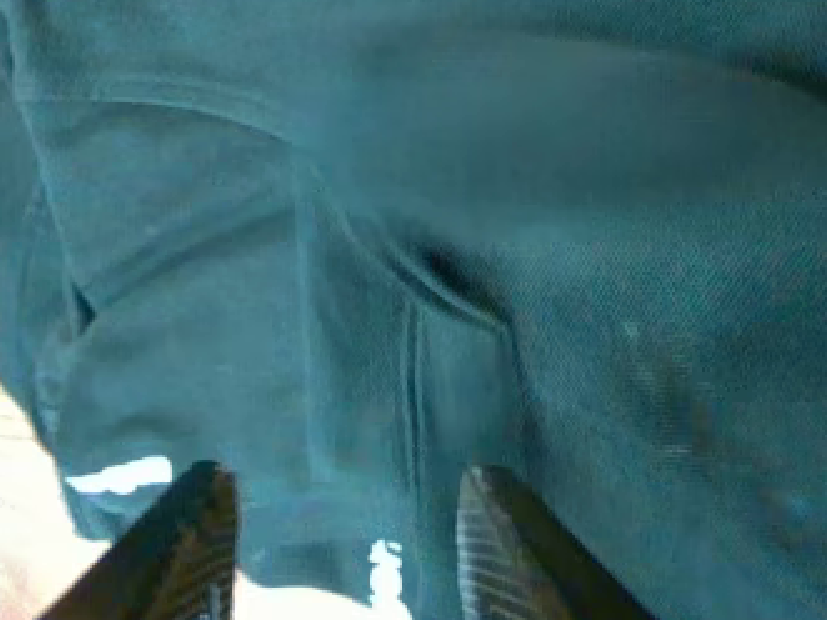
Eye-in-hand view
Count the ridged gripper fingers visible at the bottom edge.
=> There are two ridged gripper fingers.
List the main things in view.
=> Garment, two gripper fingers, pale surface
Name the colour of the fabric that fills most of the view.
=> The fabric is dark teal.
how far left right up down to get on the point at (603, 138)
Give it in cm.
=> right: 5.1 centimetres, up: 1.7 centimetres
